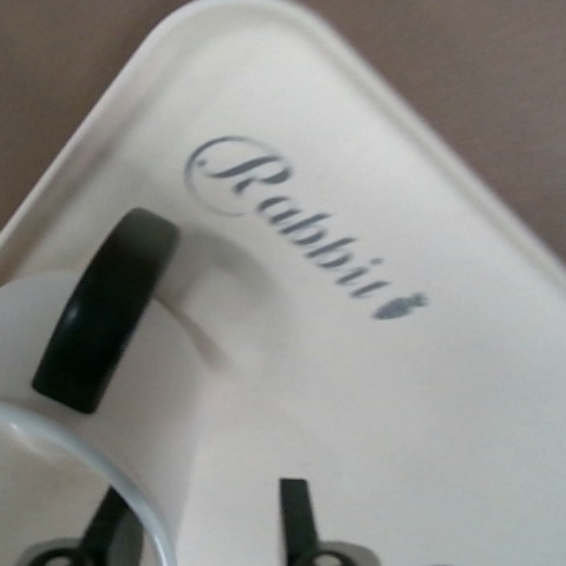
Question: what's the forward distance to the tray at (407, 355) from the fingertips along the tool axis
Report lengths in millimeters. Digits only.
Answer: 49

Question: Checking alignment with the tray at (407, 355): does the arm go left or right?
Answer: right

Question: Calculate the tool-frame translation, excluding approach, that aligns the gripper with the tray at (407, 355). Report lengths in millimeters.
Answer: 63 right; 39 up

